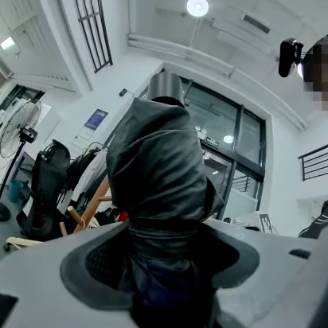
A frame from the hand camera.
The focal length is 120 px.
> camera to the umbrella at column 161, row 170 distance pls
In meters, please. Just the number.
0.08
> In this picture, how far from the camera is point column 80, row 88? In meters, please. Just the number.
1.91
> How far away from the viewer does point column 140, row 63 sit? In meters, please. Just the number.
2.57
> What's the depth of point column 240, row 152 in this frame? In meters, please. Just the number.
2.60
> what depth is point column 237, row 93 at
In meters, please. Just the number.
2.73
> Say the depth of point column 76, row 115. In meters, please. Just the number.
1.94
> Could you estimate how far point column 261, row 172 is from the camera? In meters, please. Just the number.
2.38
